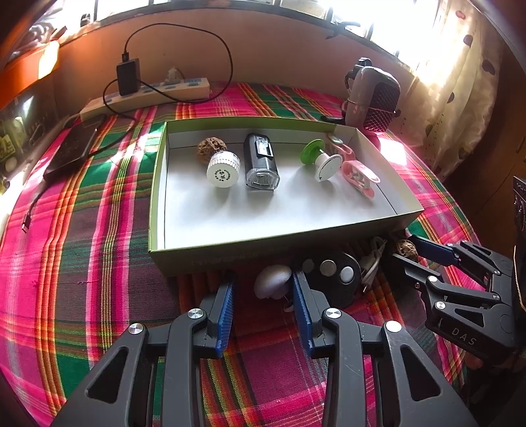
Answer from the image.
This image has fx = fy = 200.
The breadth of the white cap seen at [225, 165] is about 2.6 centimeters.
